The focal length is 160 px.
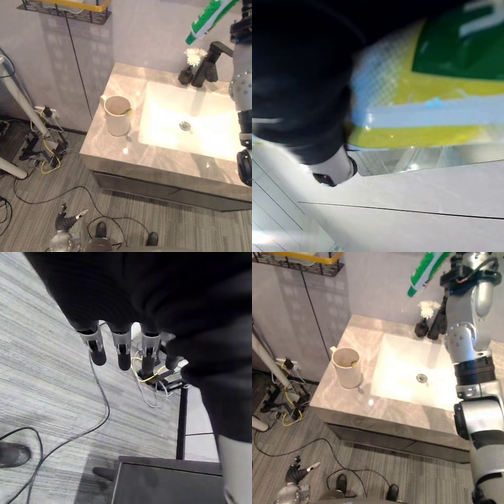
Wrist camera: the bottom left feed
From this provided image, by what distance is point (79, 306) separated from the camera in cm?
8.1

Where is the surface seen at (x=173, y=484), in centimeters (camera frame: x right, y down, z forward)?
(7.5, 17.0, 23.6)

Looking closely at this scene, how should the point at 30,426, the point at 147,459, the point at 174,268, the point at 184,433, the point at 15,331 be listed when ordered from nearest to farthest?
the point at 174,268
the point at 147,459
the point at 30,426
the point at 15,331
the point at 184,433

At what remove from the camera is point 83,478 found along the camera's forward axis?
1.785 ft

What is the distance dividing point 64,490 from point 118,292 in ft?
2.038

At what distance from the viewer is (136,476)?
315 millimetres

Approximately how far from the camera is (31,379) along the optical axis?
0.577m

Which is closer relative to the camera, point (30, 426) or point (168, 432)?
point (30, 426)

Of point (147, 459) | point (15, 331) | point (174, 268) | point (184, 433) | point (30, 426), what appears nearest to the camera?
point (174, 268)

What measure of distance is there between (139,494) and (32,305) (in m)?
0.751

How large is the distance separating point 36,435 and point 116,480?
309 mm

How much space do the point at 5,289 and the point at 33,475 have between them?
65.9 cm

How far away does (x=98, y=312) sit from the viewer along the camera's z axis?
8.3cm

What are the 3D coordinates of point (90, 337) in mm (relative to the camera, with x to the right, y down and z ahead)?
(-28, -33, 132)

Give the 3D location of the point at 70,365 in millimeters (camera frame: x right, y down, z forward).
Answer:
(-224, -50, 665)

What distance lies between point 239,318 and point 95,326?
93 millimetres

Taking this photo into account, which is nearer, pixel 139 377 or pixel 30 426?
pixel 30 426

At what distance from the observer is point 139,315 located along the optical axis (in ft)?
0.257

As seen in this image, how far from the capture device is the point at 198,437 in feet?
2.279

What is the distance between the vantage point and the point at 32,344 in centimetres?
62.3

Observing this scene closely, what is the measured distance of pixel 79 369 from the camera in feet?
2.223

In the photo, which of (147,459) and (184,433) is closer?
(147,459)

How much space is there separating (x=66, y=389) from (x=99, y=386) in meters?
0.137
